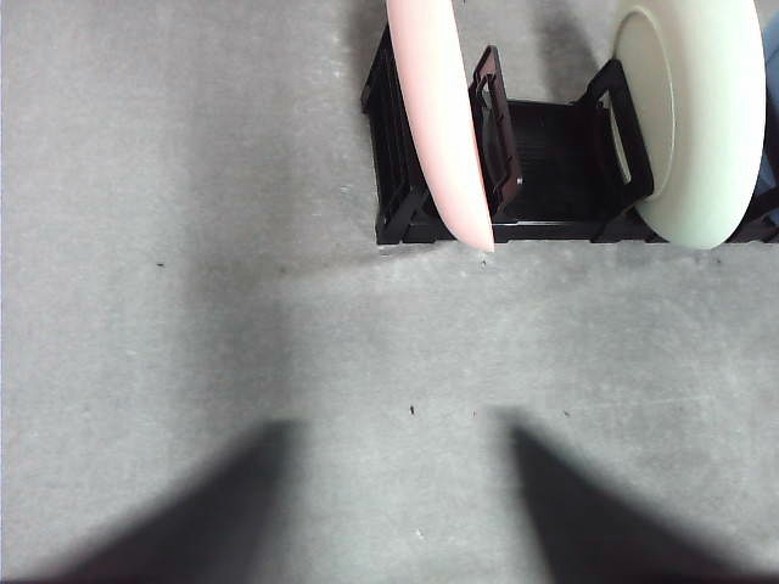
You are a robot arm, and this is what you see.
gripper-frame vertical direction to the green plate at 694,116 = up
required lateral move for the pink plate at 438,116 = right
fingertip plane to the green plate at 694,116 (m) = 0.203
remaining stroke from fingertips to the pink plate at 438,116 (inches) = 6.1
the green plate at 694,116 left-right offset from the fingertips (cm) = 15.5 right
